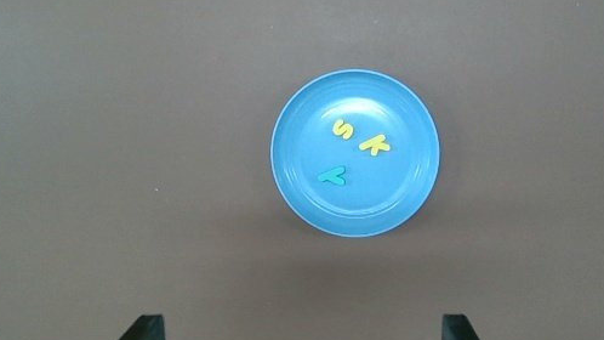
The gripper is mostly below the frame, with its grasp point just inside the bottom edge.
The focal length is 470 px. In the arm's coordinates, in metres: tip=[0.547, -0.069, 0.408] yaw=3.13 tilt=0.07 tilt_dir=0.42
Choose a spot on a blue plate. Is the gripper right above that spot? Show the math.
Blue plate: pixel (353, 139)
Spot straight below the gripper: (348, 158)
Offset right in the image ≈ 0.006 m
Offset up in the image ≈ 0.024 m
Image right, in the arm's axes = (cos(yaw), sin(yaw)) = (cos(3.13), sin(3.13)) = (-1.000, 0.012)
Image up, in the arm's axes = (-sin(yaw), cos(yaw)) = (-0.012, -1.000)
Move = offset right · image right + offset up · image up = 0.006 · (-1.000, 0.012) + 0.024 · (-0.012, -1.000) = (-0.006, -0.024) m
New position = tip + move = (0.547, -0.069) + (-0.006, -0.024) = (0.541, -0.093) m
Length of the move = √((-0.006)² + (-0.024)²) = 0.025 m
Lined up (within 0.02 m)? 0.025 ≥ 0.02, so no
